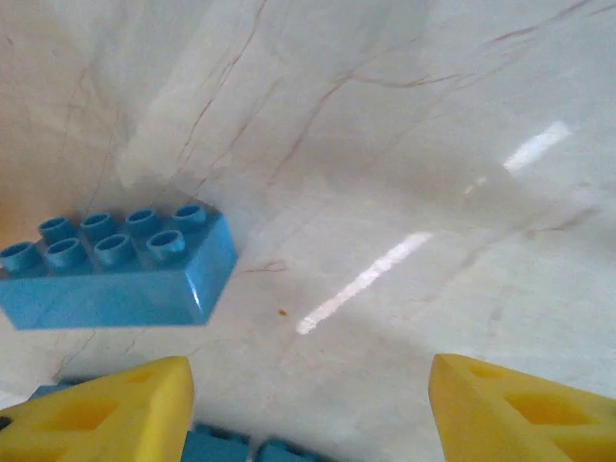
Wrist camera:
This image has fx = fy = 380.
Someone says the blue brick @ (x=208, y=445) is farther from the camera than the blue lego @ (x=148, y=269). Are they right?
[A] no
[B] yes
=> [B]
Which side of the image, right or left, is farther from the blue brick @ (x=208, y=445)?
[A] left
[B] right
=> [B]
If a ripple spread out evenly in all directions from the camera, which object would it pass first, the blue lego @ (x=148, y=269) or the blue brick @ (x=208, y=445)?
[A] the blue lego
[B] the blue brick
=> [A]
